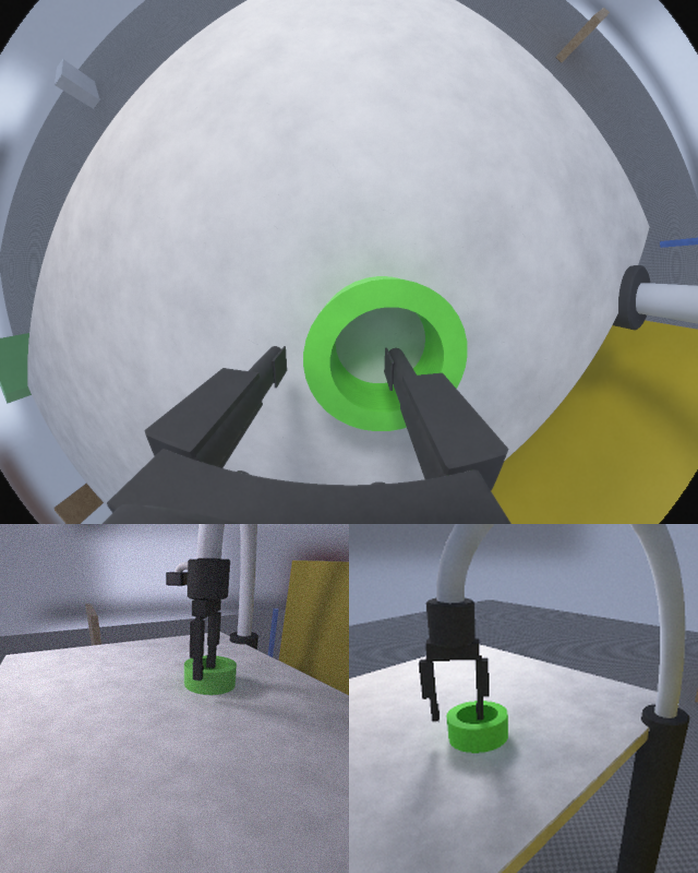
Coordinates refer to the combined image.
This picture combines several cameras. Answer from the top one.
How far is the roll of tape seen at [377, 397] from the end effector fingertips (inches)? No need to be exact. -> 2in.
